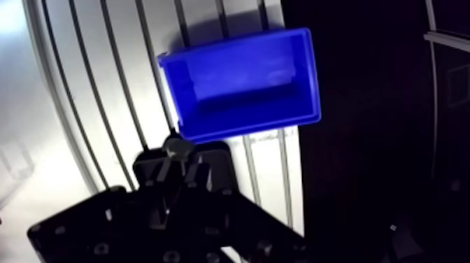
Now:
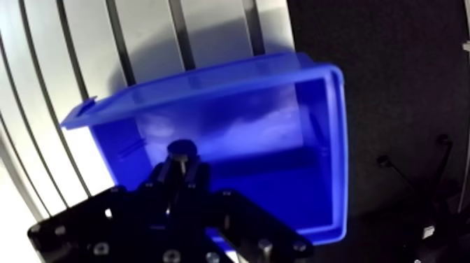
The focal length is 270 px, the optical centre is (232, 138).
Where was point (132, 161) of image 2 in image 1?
[186, 94]
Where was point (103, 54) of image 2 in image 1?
[169, 27]
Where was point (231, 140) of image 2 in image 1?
[249, 79]
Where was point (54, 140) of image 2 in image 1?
[117, 89]
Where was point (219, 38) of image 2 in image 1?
[244, 20]
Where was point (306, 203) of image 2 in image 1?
[297, 106]
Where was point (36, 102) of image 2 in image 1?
[105, 61]
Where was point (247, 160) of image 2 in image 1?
[258, 91]
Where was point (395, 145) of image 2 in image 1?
[366, 124]
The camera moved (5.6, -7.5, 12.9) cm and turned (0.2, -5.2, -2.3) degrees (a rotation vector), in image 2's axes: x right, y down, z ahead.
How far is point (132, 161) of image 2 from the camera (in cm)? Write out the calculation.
Same point in image 1: (186, 94)
Lens distortion: too large to triangulate
Depth ~ 20.7 cm
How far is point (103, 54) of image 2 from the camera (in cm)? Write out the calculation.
Same point in image 1: (169, 27)
Lens distortion: too large to triangulate
Depth ~ 18.7 cm
